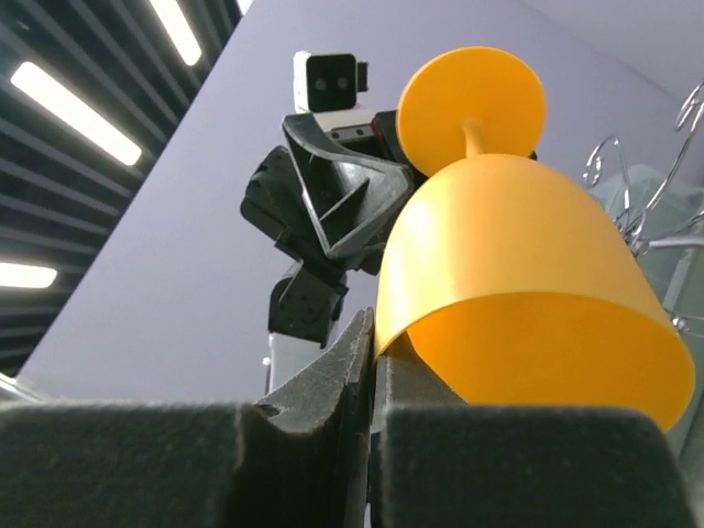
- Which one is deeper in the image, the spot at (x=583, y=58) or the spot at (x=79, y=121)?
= spot at (x=79, y=121)
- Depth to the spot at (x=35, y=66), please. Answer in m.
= 2.10
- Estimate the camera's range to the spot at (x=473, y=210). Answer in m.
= 0.12
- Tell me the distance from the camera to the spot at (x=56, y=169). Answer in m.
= 2.55
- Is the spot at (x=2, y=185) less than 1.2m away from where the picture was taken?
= No.
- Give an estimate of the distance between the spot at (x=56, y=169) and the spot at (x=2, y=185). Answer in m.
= 0.29
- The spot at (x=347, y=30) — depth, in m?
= 0.84
